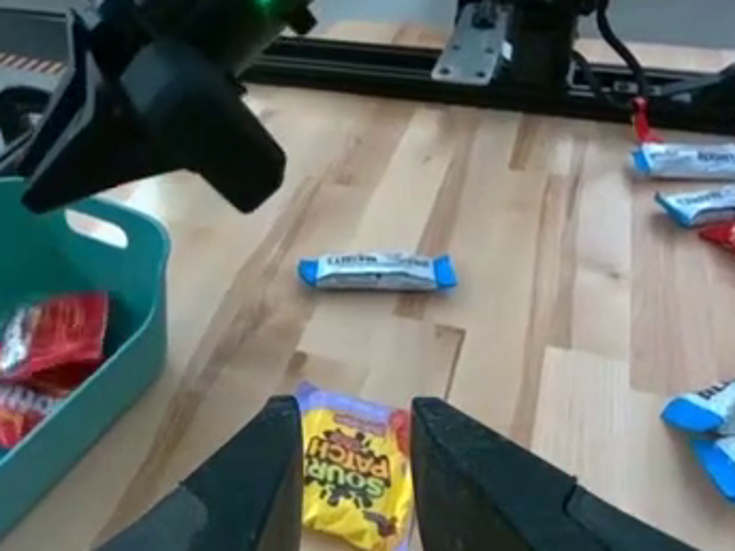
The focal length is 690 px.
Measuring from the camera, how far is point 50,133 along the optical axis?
1.005 ft

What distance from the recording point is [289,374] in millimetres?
373

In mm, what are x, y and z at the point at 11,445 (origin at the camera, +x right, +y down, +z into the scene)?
(-172, 82, 314)

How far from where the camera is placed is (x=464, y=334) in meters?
0.400

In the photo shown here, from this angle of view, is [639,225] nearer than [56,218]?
No

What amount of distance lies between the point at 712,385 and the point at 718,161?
0.217 meters

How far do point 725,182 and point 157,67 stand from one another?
43.7 centimetres

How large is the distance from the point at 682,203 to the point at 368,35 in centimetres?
37.5

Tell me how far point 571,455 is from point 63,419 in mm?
235

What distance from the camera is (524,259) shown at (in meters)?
0.454

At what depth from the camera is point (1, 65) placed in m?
2.885

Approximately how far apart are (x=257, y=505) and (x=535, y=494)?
0.095 feet

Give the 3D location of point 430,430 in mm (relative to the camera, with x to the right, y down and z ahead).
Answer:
(8, 21, 94)

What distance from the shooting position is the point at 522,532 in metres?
0.067

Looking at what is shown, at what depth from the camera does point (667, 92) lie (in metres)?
0.585

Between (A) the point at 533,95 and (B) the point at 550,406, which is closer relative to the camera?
(B) the point at 550,406

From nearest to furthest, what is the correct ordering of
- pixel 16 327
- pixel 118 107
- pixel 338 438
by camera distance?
pixel 118 107 < pixel 338 438 < pixel 16 327

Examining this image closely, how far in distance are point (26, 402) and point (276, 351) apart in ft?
0.439

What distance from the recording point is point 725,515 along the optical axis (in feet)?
1.029

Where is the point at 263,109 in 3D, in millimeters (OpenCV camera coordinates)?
(-94, -147, 616)

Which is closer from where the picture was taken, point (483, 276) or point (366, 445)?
point (366, 445)

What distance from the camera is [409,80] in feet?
2.050

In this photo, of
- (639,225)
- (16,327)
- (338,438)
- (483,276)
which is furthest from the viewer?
(639,225)
